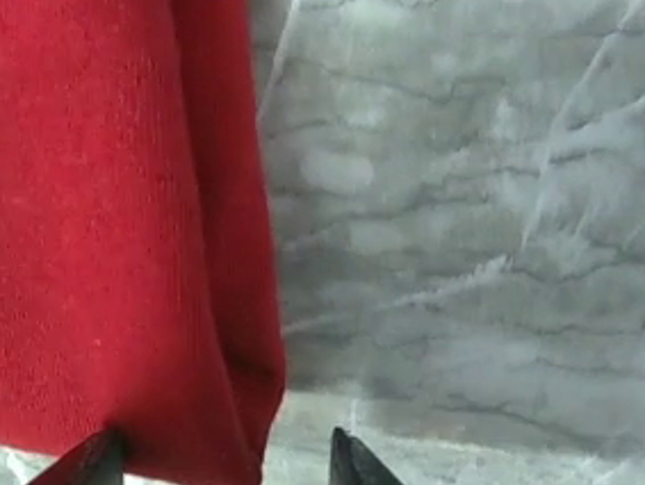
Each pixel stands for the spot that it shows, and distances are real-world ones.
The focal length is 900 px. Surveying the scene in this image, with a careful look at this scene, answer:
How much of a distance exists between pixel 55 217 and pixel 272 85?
0.124ft

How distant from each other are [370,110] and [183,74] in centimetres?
2.4

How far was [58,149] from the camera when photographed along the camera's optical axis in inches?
4.86

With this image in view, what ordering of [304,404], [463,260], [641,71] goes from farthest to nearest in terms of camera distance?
[304,404], [463,260], [641,71]

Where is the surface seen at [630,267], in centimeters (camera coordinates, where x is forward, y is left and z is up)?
(12.3, -4.1, -0.4)

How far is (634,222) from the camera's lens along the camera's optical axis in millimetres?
119

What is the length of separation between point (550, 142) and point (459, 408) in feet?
0.168

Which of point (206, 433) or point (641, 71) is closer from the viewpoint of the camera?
point (641, 71)

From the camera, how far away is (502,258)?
5.01 inches

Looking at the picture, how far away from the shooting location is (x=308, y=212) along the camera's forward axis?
0.428 feet

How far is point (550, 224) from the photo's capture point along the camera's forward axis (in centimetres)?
12.2

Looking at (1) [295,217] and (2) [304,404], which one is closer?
(1) [295,217]

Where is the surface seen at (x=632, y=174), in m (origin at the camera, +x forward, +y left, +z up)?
(0.115, -0.038, 0.008)

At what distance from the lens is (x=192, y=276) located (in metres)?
0.128

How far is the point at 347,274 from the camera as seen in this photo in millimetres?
136

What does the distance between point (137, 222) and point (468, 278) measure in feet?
0.156

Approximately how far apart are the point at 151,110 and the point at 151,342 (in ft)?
0.124

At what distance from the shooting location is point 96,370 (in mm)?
143

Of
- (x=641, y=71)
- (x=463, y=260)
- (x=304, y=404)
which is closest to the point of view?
(x=641, y=71)

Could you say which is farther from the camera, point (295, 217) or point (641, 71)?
point (295, 217)

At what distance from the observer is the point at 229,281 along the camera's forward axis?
13.4 cm

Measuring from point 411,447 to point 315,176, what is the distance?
56mm

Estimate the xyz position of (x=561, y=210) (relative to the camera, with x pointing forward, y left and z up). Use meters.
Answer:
(0.120, -0.031, 0.004)
